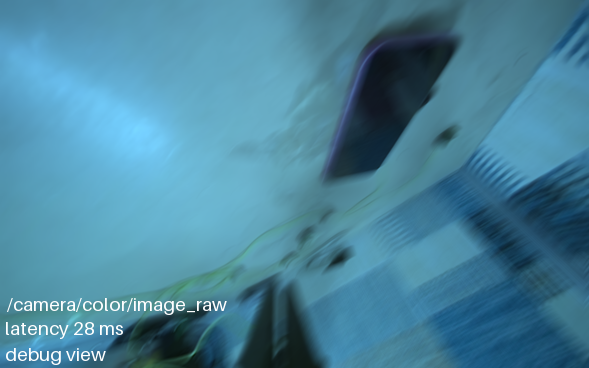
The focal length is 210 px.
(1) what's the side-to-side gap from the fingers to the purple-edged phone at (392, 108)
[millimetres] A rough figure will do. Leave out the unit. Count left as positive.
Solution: -95
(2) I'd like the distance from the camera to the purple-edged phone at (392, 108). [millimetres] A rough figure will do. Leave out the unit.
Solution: 182
